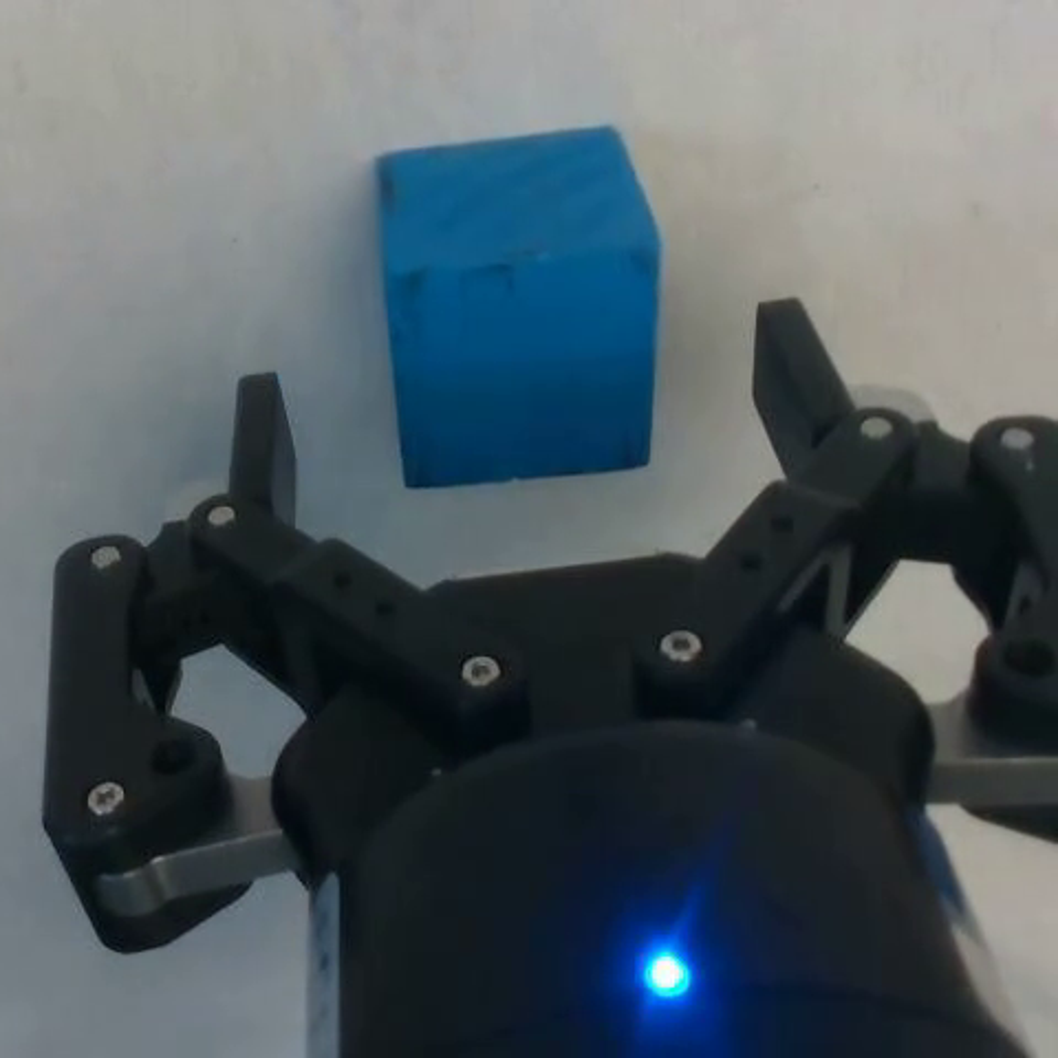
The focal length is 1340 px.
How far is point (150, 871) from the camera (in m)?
0.147
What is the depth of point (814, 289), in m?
0.291
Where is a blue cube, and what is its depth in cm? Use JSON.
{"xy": [519, 303], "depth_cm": 23.6}
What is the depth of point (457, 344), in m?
0.241
